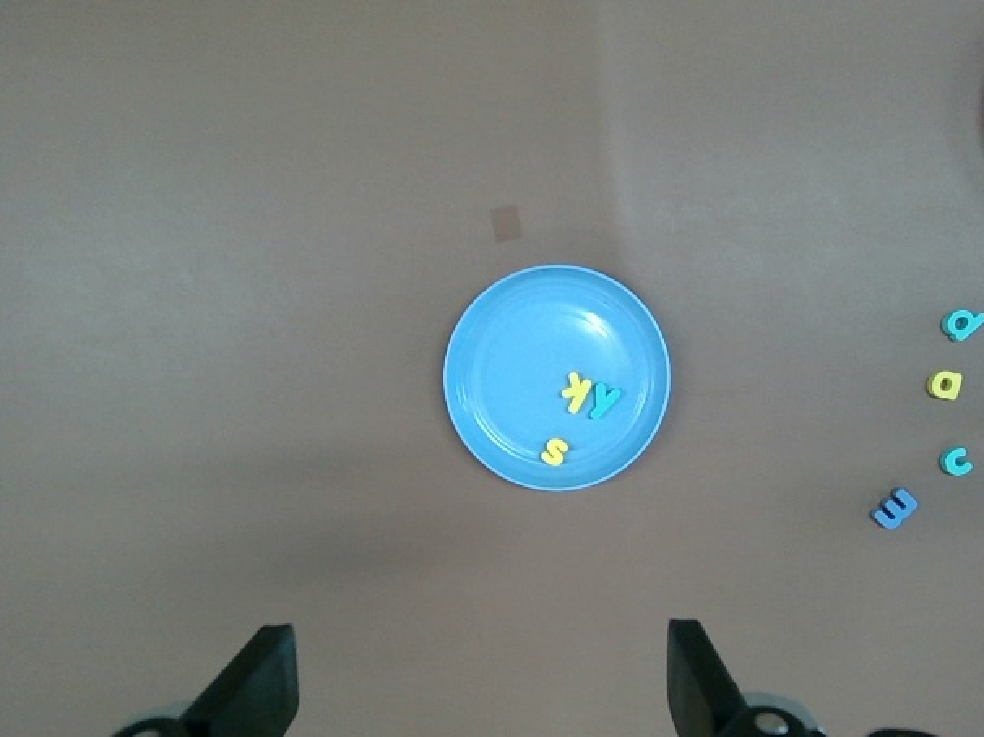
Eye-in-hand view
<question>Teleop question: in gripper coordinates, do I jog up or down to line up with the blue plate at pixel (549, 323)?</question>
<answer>Up</answer>
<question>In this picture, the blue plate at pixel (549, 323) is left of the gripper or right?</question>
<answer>Right</answer>
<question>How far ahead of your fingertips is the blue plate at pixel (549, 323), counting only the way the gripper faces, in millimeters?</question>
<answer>Approximately 406mm</answer>
